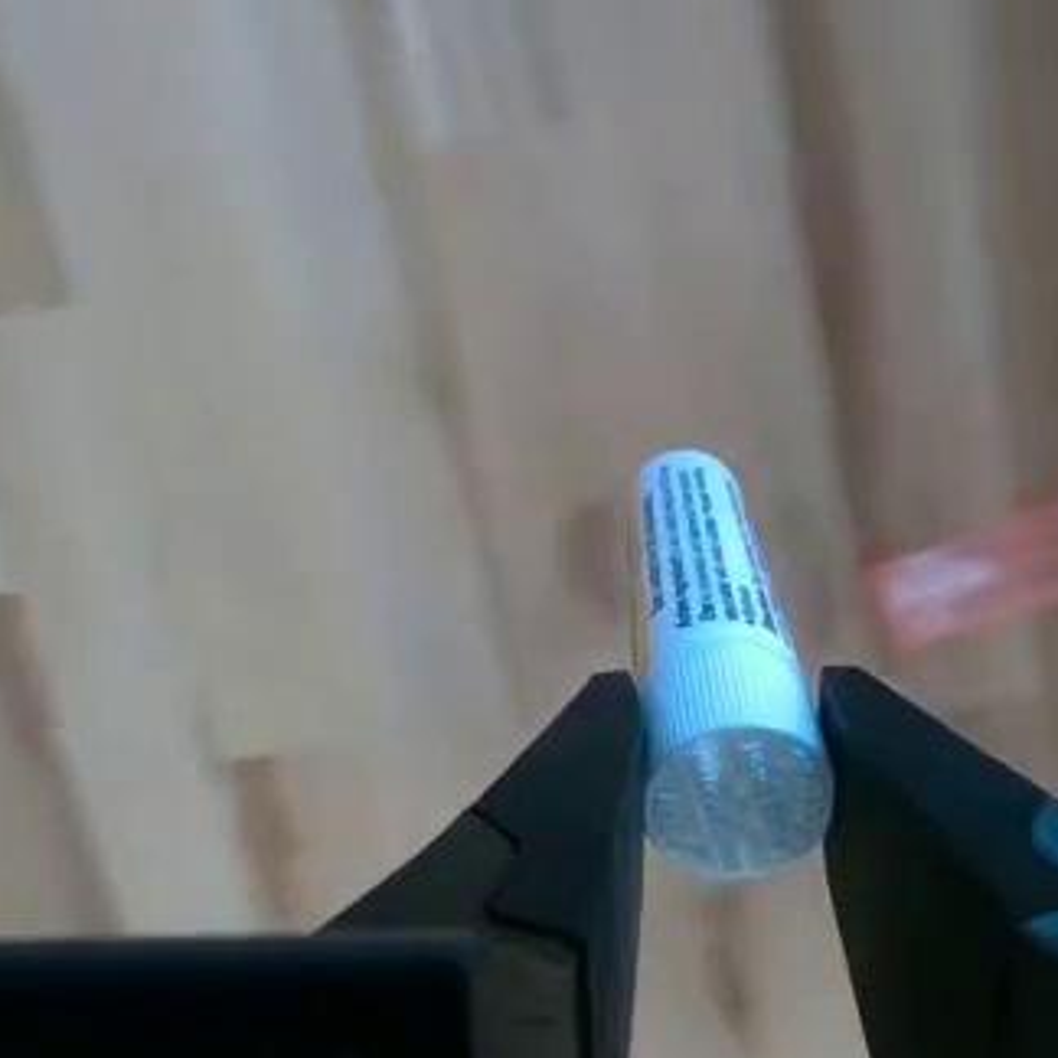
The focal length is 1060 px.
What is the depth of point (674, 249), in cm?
26.1
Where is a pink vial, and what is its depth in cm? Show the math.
Pixel: (1000, 573)
Edges: (1000, 527), (1026, 615)
Size in the image = √((1026 − 1000)² + (615 − 527)²) = 92 px
Physical size ≈ 2.5 cm
Distance = focal length × physical size ÷ size in the image = 1060 × 2.5 ÷ 92 = 28.8 cm
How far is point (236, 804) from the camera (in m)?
0.293
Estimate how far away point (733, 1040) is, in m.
0.305
